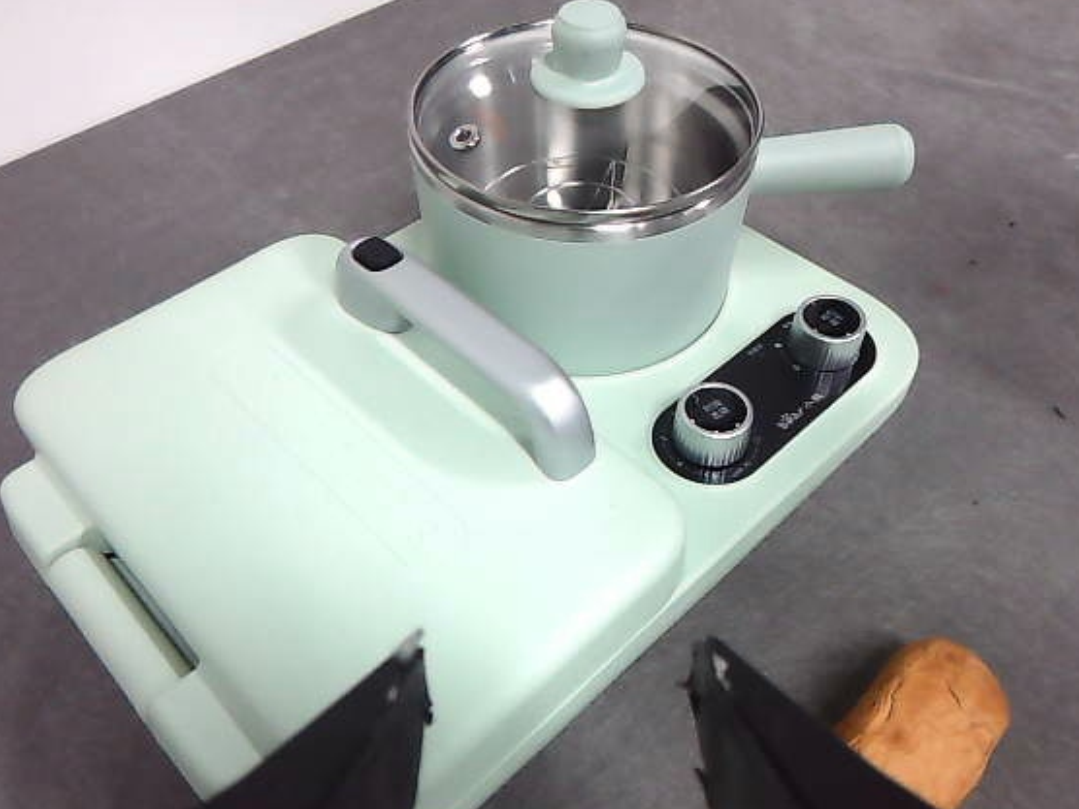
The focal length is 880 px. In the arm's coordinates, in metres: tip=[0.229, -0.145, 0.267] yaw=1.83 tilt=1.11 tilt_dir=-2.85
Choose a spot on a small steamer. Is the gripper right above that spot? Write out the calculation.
Small steamer: pixel (596, 286)
Going straight down, the gripper lands: below the image
Offset right in the image ~ 0.007 m
Offset up in the image ~ 0.244 m
Image right, in the arm's axes = (cos(yaw), sin(yaw)) = (cos(1.83), sin(1.83)) = (-0.256, 0.967)
Image up, in the arm's axes = (-sin(yaw), cos(yaw)) = (-0.967, -0.256)
Move = offset right * image right + offset up * image up = 0.007 * (-0.256, 0.967) + 0.244 * (-0.967, -0.256) = (-0.238, -0.056) m
Goal = tip + move = (0.229, -0.145) + (-0.238, -0.056) = (-0.009, -0.201) m
Length of the move = sqrt((-0.238)**2 + (-0.056)**2) = 0.244 m
Lined up (within 0.02 m)? 0.244 >= 0.02, so no
